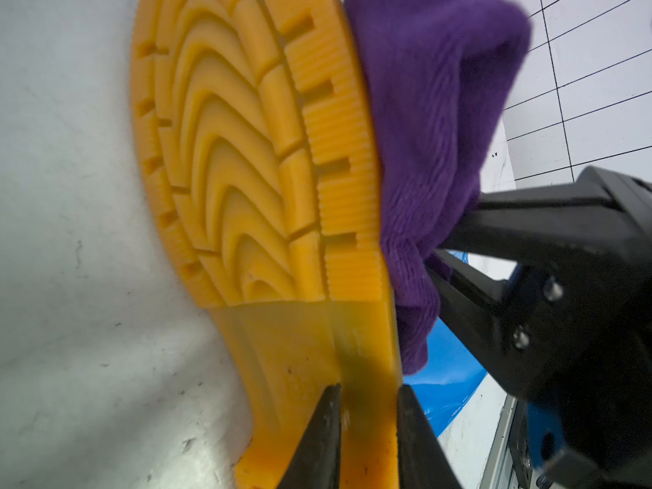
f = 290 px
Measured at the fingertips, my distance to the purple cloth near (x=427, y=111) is 0.084 m.
